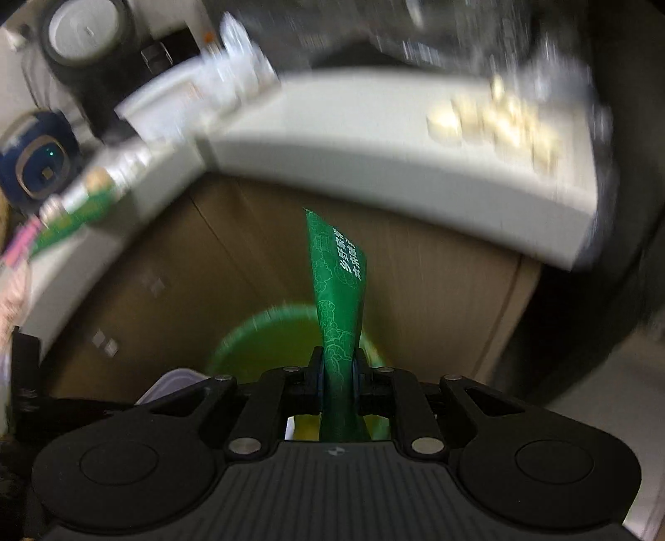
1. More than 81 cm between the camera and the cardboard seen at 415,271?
Nope
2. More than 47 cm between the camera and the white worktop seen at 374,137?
Nope
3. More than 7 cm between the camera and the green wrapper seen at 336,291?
Yep
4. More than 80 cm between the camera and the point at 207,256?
Nope
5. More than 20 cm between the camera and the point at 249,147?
Yep
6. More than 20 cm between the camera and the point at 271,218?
Yep
